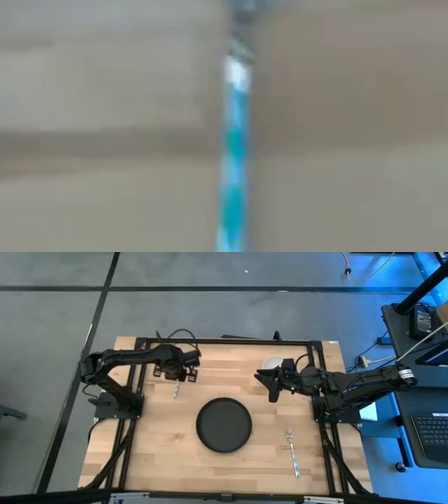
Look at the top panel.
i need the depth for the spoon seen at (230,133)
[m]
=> The depth is 0.20 m.
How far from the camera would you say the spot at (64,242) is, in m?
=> It's about 0.21 m away.
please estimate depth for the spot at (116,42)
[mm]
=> Depth: 199 mm.
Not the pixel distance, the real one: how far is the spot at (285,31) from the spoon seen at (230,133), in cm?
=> Roughly 4 cm.
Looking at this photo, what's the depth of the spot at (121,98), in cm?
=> Close to 20 cm.
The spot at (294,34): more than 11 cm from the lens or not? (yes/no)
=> yes
